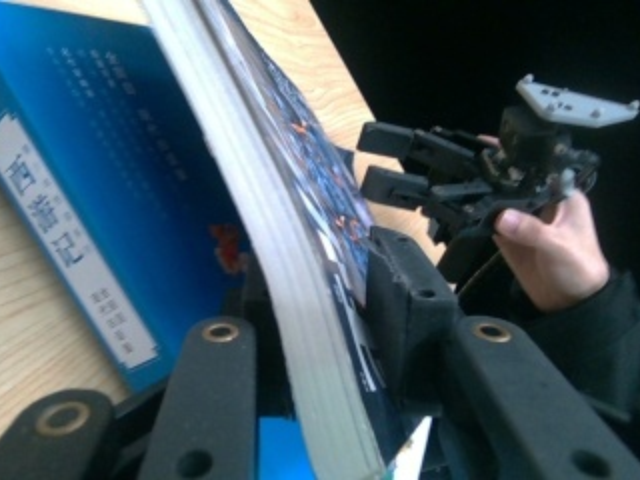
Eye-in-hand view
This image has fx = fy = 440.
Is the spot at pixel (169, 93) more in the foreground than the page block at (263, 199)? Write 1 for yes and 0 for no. 0
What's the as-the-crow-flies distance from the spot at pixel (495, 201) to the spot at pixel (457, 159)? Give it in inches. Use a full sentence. The estimated distance from the spot at pixel (457, 159) to the spot at pixel (495, 201) is 2.2in.
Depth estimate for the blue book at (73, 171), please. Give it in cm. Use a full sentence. The z-distance from the camera to the blue book at (73, 171) is 12.5cm.
